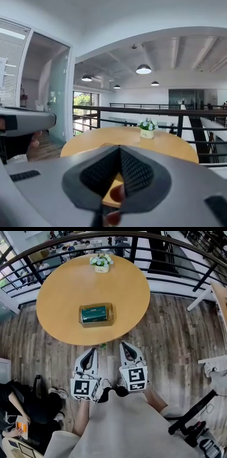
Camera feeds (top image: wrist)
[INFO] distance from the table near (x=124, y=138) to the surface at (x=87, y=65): 16.4 ft
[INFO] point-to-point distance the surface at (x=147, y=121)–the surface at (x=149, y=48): 12.5 ft
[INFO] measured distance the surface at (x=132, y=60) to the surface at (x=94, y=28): 10.5 ft
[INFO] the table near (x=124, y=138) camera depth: 2.5 ft
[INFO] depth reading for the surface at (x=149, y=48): 10.0 ft
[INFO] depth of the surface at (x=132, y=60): 13.4 ft
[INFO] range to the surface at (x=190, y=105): 13.8 ft
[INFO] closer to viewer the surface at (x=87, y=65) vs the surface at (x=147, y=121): the surface at (x=147, y=121)
